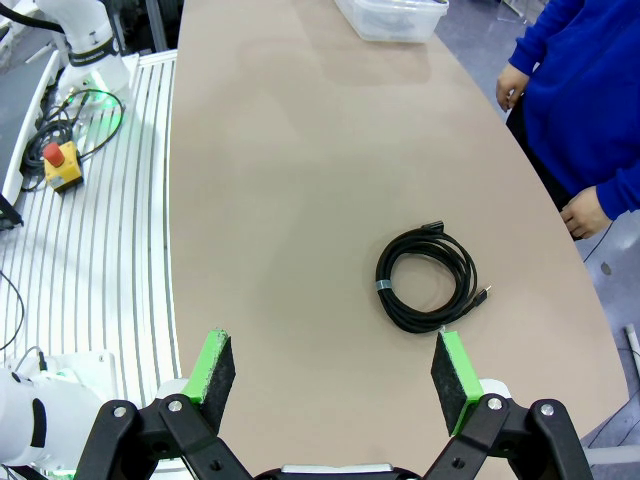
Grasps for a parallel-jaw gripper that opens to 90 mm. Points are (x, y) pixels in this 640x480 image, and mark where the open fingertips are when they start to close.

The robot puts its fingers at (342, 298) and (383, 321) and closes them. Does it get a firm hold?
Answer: No

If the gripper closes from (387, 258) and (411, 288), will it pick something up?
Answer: No

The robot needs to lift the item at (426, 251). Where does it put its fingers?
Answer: [[431, 291], [463, 336]]

